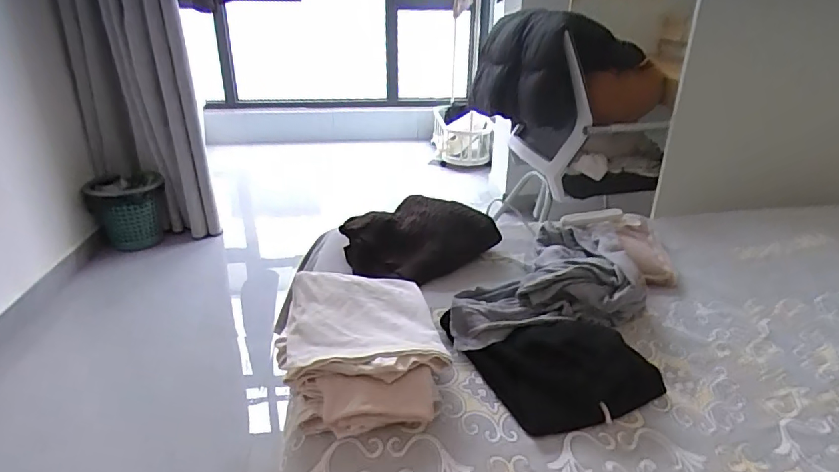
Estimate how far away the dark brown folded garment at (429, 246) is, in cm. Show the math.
Edges: (348, 265), (486, 214)
True size: about 28.4 cm
Size in pixels = sqrt((486 - 348)^2 + (265 - 214)^2) = 147 px
Focal length: about 510 px
Depth = focal length * true size / size in pixels = 510 * 28.4 / 147 = 98.5 cm
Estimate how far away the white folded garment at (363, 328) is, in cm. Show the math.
Edges: (276, 358), (449, 352)
True size: about 24.0 cm
Size in pixels = sqrt((449 - 276)^2 + (358 - 352)^2) = 173 px
Depth = focal length * true size / size in pixels = 510 * 24.0 / 173 = 70.8 cm
